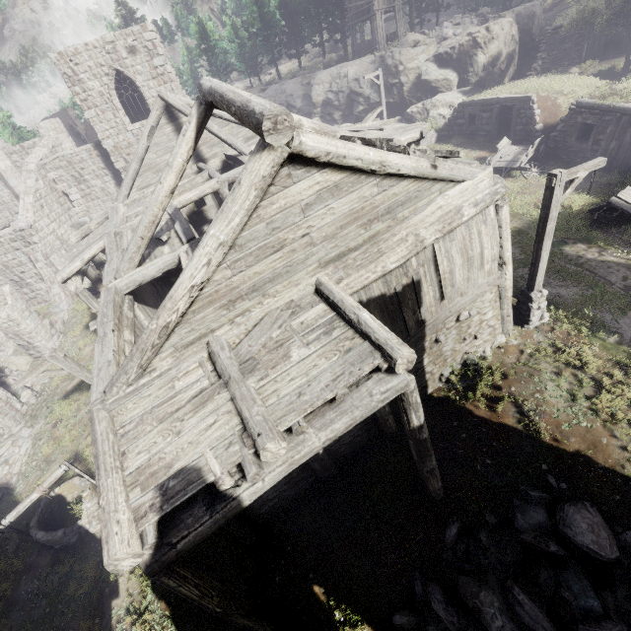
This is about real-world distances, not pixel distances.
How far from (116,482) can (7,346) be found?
2308cm

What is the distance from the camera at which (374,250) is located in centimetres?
638

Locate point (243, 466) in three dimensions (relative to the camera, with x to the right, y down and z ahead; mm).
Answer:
(-994, 2076, 4328)

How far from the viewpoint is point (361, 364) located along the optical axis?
4.78 metres

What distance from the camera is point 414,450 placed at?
622 cm

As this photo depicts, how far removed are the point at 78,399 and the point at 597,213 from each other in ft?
80.4

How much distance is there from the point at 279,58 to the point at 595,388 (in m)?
53.6

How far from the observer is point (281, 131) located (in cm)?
407

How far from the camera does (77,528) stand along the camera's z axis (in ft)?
34.7

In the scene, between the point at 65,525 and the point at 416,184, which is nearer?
the point at 416,184

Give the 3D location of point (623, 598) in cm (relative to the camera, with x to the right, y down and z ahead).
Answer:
(567, 522, 580)

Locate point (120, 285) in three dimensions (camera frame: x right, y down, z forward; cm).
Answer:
(-526, -81, 852)

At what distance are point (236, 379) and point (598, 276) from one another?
1299 cm

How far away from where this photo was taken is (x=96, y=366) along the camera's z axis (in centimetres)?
601

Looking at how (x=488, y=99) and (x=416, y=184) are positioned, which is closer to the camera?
(x=416, y=184)

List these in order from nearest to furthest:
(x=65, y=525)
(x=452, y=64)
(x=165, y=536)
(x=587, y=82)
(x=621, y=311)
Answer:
1. (x=165, y=536)
2. (x=621, y=311)
3. (x=65, y=525)
4. (x=587, y=82)
5. (x=452, y=64)

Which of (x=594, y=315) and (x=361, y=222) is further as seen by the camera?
(x=594, y=315)

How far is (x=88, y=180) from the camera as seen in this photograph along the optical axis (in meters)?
23.0

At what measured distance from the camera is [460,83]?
24.9 meters

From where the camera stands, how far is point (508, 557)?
6.67 m

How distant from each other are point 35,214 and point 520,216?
28019 mm

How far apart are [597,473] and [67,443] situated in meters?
18.4

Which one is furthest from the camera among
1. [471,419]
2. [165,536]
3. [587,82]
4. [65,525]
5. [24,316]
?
[587,82]
